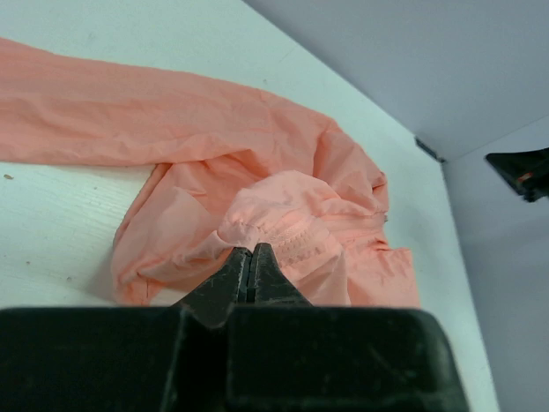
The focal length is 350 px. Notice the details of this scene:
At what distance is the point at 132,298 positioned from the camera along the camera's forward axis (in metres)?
0.289

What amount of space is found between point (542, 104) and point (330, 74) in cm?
51.2

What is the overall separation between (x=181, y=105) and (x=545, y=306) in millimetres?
802

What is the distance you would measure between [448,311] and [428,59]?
519 mm

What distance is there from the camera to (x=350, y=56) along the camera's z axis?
74.3 centimetres

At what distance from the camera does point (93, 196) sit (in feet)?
1.100

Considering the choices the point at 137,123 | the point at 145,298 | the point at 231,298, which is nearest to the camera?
the point at 231,298

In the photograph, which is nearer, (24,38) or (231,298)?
(231,298)

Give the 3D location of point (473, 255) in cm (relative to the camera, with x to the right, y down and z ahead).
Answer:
(49.6, 12.3, 86.1)

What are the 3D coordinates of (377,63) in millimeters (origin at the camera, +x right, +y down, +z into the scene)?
(222, -308, 751)

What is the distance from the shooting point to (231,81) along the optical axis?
21.03 inches

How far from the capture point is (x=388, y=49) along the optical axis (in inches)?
28.46

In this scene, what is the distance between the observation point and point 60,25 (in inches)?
15.20

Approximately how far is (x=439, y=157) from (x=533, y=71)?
304mm

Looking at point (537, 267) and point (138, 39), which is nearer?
point (138, 39)

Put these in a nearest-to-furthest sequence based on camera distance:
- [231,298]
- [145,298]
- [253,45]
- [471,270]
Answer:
1. [231,298]
2. [145,298]
3. [253,45]
4. [471,270]

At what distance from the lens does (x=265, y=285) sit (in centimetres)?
9.5

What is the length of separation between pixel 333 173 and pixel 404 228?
31.9 centimetres

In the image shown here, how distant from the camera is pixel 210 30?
55.0 cm

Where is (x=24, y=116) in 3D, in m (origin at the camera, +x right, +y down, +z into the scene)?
(-0.239, -0.086, 0.323)

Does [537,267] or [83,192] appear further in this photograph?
[537,267]

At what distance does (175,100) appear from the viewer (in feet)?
1.435

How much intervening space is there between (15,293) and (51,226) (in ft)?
0.204
